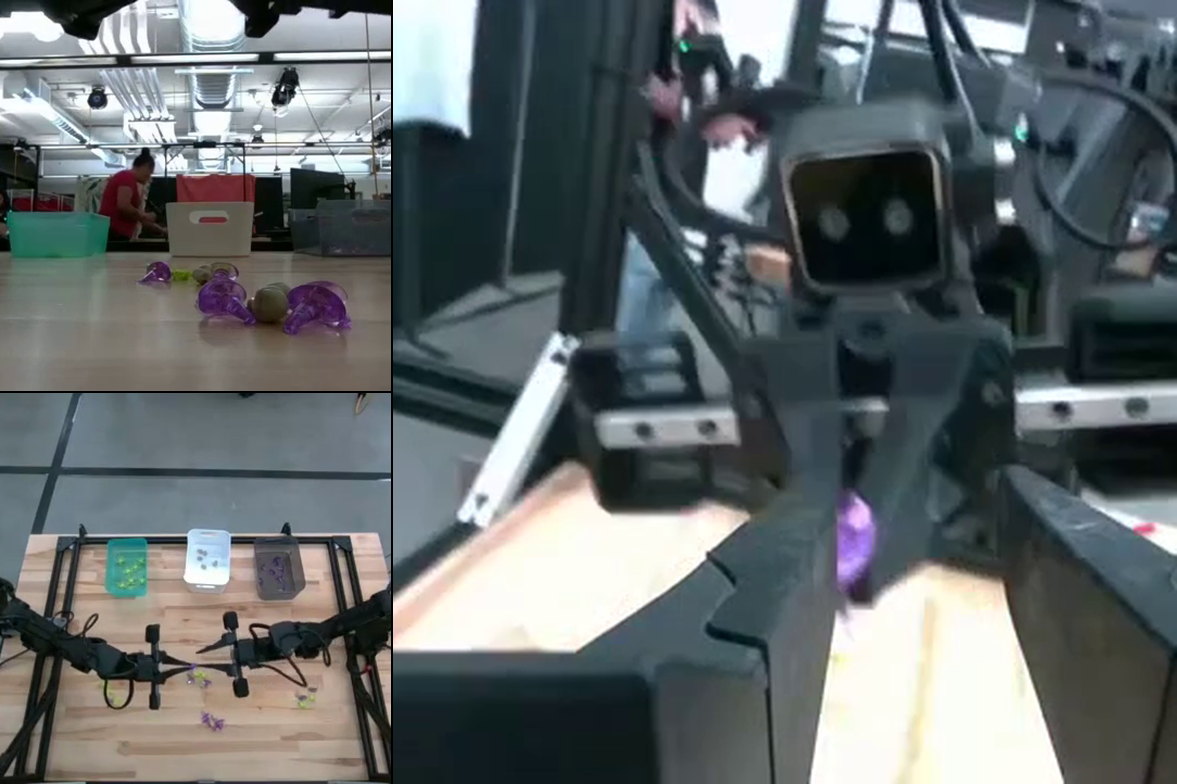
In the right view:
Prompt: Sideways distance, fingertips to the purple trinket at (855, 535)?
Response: Left by 1.3cm

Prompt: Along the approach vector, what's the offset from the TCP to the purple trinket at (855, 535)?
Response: 1.4cm

